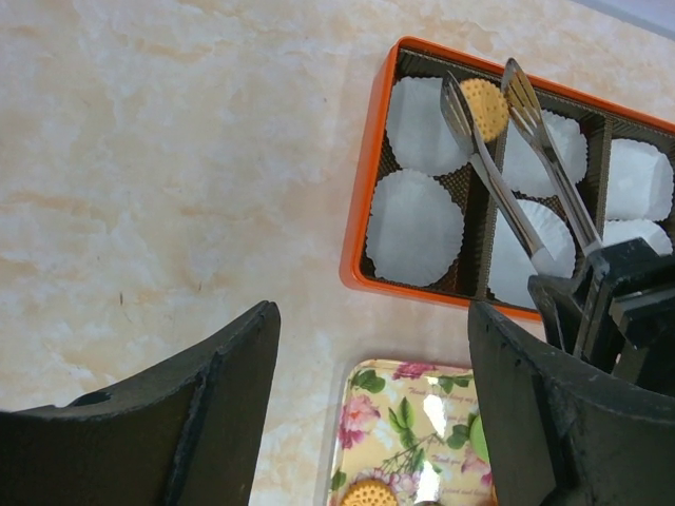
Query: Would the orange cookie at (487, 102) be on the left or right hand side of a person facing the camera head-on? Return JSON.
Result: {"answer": "left"}
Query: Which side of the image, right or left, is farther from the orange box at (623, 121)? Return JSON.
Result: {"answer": "left"}
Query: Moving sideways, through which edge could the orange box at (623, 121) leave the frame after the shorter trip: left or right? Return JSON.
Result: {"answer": "right"}
